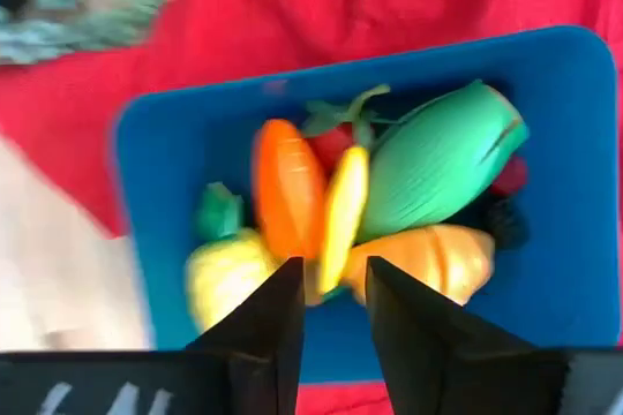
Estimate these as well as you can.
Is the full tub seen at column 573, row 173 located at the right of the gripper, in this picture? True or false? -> True
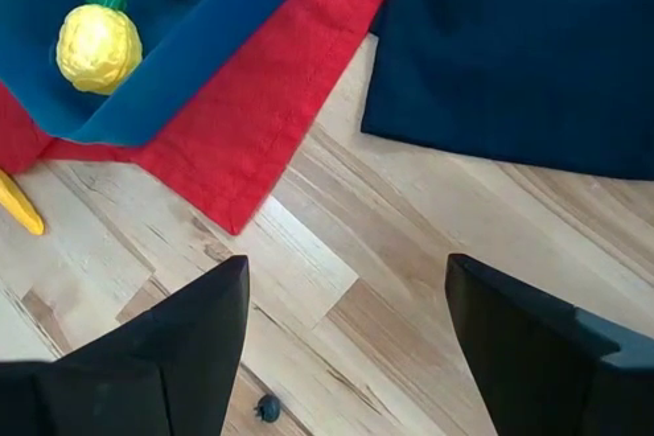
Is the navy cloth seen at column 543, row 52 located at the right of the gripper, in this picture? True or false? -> True
